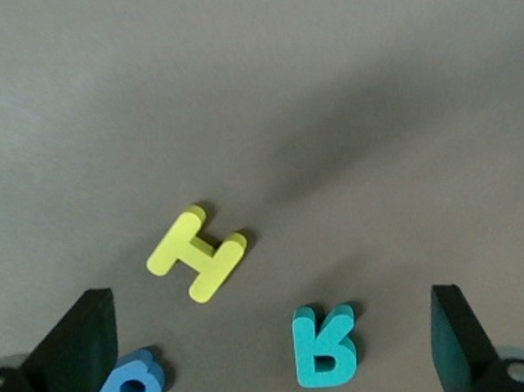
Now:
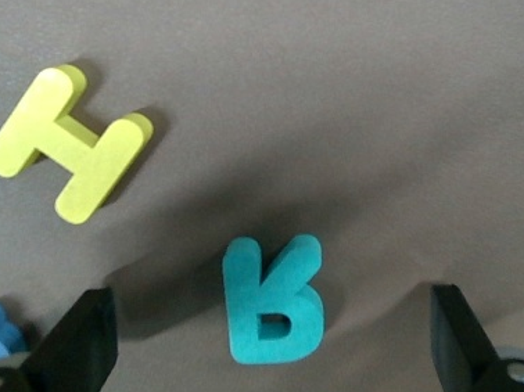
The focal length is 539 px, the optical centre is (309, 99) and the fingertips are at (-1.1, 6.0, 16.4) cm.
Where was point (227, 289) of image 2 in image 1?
[295, 341]
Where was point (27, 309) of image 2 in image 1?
[164, 353]
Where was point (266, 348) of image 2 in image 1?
[320, 377]
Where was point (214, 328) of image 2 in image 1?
[287, 366]
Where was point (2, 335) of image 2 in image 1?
[153, 371]
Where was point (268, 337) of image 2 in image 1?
[321, 370]
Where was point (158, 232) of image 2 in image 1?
[251, 305]
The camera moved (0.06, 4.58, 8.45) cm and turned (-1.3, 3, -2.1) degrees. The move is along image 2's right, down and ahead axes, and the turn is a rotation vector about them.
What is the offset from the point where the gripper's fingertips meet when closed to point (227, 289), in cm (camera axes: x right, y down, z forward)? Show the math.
Match in image 1: (295, 341)
Lens distortion: small
With the camera's turn undone = (295, 341) rotated by (1.3, -3, 2.1) degrees = (258, 326)
Disparity in y = 326 - 289 = 37 px
Pixels from centre = 326 - 99 = 227 px
Depth = (focal length * move down - pixels from centre * move ahead) / disparity = (539 * 4.58 - 227 * 8.45) / 37 = (2468.62 - 1918.15) / 37 = 550.47 / 37 = 14.9 cm
Right of the camera = (x - centre x) * depth / focal length = (227 - 309) * 14.9 / 539 = -2.3 cm
Down from the camera = (y - centre y) * depth / focal length = (289 - 99) * 14.9 / 539 = 5.3 cm
Offset = (right, down, depth) - fingertips = (-2.3, 5.3, 14.9) - (-1.1, 6.0, 16.4) = (-1.2, -0.7, -1.5) cm
Would closing now pinch that exact spot? yes
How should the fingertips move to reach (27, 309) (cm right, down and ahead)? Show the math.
Match in image 1: (164, 353)
Lens distortion: small
With the camera's turn undone = (164, 353) rotated by (1.3, -3, 2.1) degrees = (126, 336)
Disparity in x = 126 - 27 = 99 px
Pixels from centre = 126 - 309 = -183 px
Depth = (focal length * move right - pixels from centre * move ahead) / disparity = (539 * 0.06 - (-183) * 8.45) / 99 = (32.34 - (-1546.35)) / 99 = 1578.69 / 99 = 15.9 cm
Right of the camera = (x - centre x) * depth / focal length = (27 - 309) * 15.9 / 539 = -8.3 cm
Down from the camera = (y - centre y) * depth / focal length = (309 - 99) * 15.9 / 539 = 6.2 cm
Offset = (right, down, depth) - fingertips = (-8.3, 6.2, 15.9) - (-1.1, 6.0, 16.4) = (-7.2, 0.2, -0.5) cm
Would closing now pinch that exact spot? no
